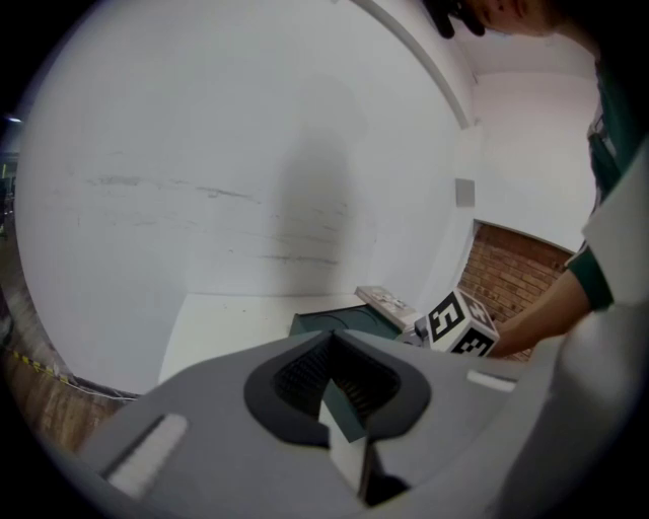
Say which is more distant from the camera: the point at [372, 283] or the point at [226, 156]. The point at [372, 283].
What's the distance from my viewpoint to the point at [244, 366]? 5.4 cm.
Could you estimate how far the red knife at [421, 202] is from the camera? Not in the image.
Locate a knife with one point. No knife in view.
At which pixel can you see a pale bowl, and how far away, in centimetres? No pale bowl visible.
